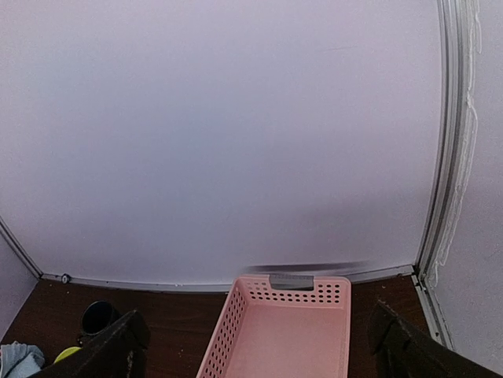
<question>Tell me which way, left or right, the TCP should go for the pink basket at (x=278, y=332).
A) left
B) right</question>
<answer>B</answer>
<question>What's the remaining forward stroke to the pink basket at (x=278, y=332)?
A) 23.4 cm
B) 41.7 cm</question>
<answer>A</answer>
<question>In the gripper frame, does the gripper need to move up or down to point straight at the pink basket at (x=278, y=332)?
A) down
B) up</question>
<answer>A</answer>
